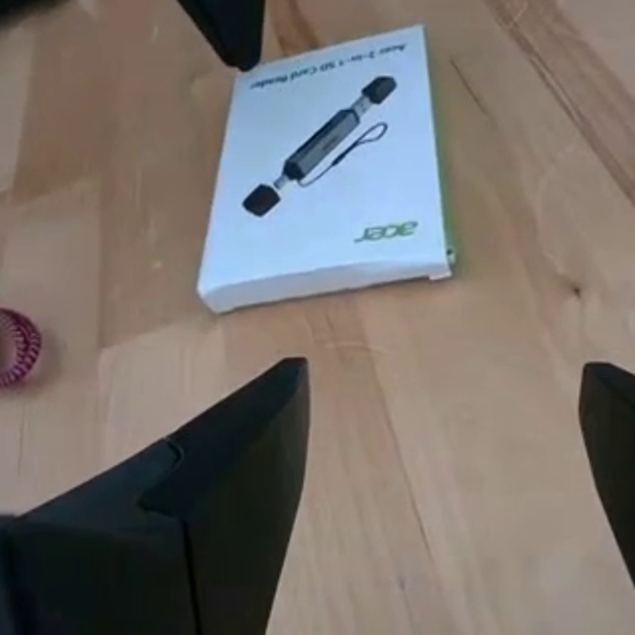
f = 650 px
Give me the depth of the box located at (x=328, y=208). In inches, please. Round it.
9in
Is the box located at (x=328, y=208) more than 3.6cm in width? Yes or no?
yes
